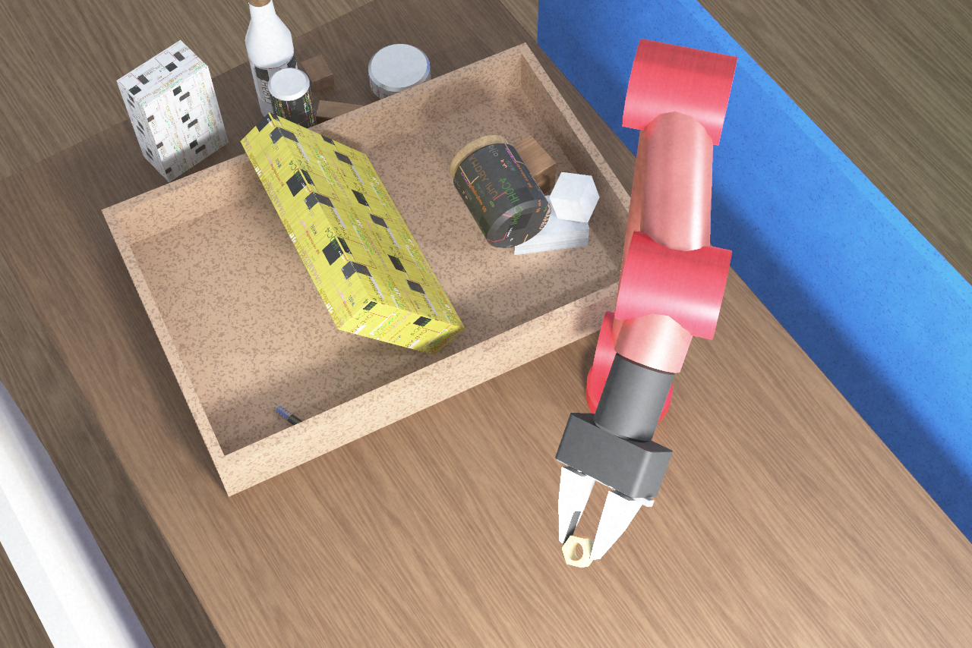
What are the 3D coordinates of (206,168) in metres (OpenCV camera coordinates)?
(-0.374, -0.209, 1.924)

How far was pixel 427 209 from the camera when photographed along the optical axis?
188.4cm

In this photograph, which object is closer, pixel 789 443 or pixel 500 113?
pixel 789 443

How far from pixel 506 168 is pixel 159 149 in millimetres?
458

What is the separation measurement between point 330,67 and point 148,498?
675 millimetres

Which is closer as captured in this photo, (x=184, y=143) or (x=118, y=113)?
(x=184, y=143)

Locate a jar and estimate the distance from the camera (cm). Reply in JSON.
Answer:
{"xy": [500, 191], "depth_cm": 174.1}

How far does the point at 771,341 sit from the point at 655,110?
62.8cm

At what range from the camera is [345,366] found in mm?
1768

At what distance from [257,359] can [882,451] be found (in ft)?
2.51

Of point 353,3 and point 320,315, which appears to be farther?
point 353,3

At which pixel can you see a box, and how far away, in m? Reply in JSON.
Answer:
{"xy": [174, 110], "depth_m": 1.818}

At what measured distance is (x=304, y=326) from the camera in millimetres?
1797

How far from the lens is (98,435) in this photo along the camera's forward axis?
2.52m

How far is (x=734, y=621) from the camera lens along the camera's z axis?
160.5cm

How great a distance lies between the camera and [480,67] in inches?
75.16

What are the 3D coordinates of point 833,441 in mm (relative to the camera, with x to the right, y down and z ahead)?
(415, 141, 1714)

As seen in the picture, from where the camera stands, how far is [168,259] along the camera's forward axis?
184.8 centimetres

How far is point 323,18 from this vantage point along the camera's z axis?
300.0 cm
